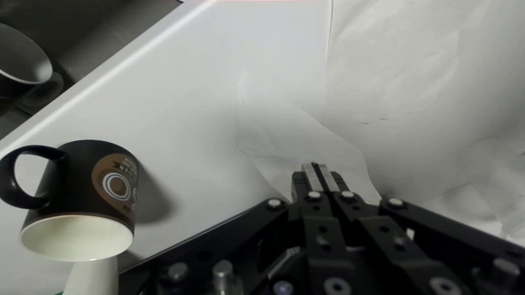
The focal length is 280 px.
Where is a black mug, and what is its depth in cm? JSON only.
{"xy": [79, 223], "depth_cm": 24.3}
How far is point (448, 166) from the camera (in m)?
0.490
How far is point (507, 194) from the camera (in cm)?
41.7
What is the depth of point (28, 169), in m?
0.287
